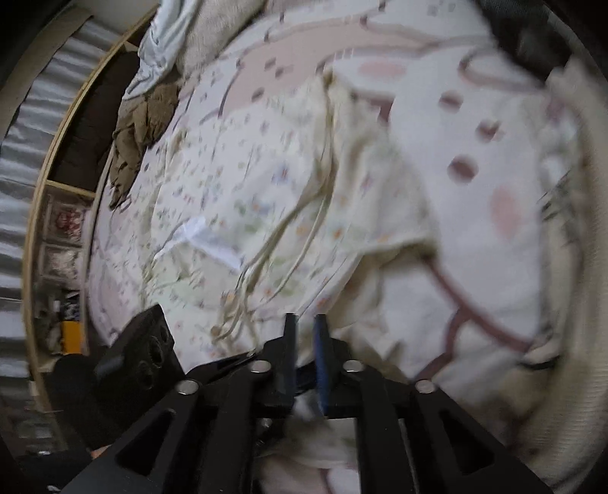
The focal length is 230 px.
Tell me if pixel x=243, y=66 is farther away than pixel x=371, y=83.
yes
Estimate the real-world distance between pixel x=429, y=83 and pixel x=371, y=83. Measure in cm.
6.7 cm
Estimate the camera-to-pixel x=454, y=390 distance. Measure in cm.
12.6 cm
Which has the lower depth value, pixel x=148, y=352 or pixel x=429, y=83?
pixel x=148, y=352
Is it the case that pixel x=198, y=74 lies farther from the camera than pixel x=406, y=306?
yes
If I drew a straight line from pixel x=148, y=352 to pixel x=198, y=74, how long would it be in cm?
71.1 cm
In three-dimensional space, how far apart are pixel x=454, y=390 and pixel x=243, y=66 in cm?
57.9 cm
